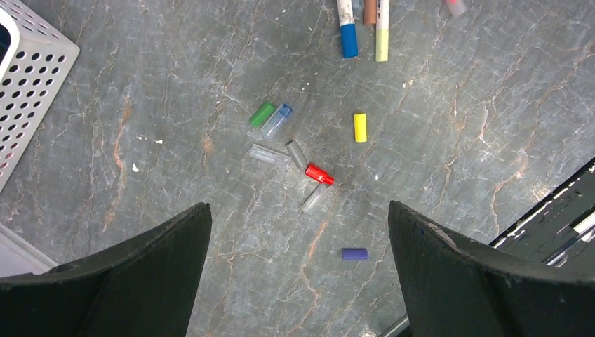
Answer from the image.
Input: Find the distance between pixel (435, 75) and the loose pen caps at (302, 158). (Unit: centimeters) Tell me briefly.
Output: Close to 16.8 centimetres.
Input: Find the distance between pixel (116, 185) and pixel (182, 203). (Unit: centimeters) Tell me briefly.
Output: Close to 8.3 centimetres.
Input: Find the distance between pixel (516, 27) and pixel (546, 235). (Unit: centimeters) Tell me briefly.
Output: Close to 24.2 centimetres.
Input: Find the distance between pixel (506, 114) and pixel (264, 244). (Unit: centimeters) Tell me briefly.
Output: Close to 31.6 centimetres.
